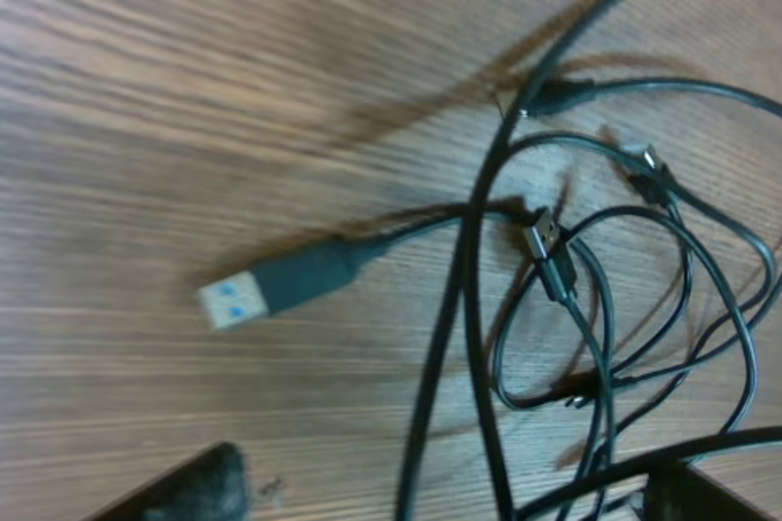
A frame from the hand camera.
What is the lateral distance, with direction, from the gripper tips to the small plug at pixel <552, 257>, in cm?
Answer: right by 3.6 centimetres
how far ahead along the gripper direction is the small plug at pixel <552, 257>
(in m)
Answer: ~0.097 metres
